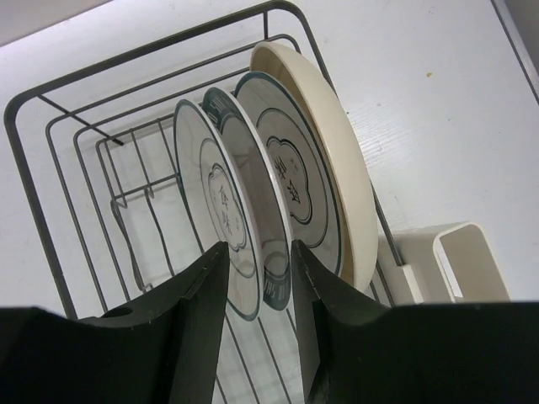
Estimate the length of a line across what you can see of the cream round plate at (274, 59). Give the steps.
Actual span ≈ 14.3 cm
Edge pixels: (277, 43), (375, 266)
Apparent span = sqrt((375 - 277)^2 + (266 - 43)^2) = 244 px
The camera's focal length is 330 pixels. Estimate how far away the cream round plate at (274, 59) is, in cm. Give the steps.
Distance = focal length * actual span / apparent span = 330 * 14.3 / 244 = 19.3 cm
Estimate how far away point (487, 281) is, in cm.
23.1
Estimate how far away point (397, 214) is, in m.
0.360
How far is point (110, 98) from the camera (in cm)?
30.7
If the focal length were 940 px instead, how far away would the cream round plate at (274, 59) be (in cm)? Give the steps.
Distance = focal length * actual span / apparent span = 940 * 14.3 / 244 = 55.1 cm
